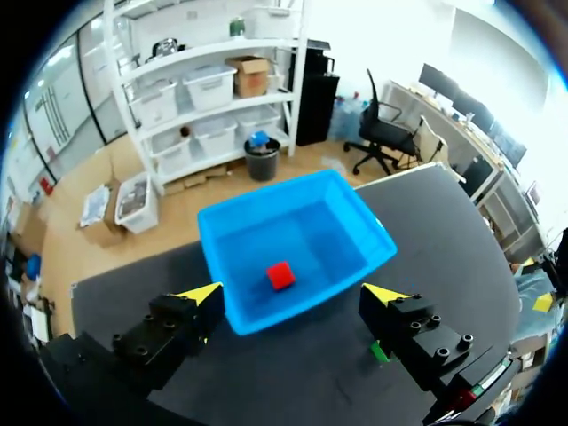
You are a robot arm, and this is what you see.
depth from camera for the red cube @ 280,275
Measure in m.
0.24
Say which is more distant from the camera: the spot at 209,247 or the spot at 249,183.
spot at 249,183
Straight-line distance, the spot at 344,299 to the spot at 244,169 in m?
1.38
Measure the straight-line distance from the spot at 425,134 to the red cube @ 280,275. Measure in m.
1.53
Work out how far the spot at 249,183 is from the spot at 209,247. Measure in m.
1.22
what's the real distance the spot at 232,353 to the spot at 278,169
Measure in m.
1.36
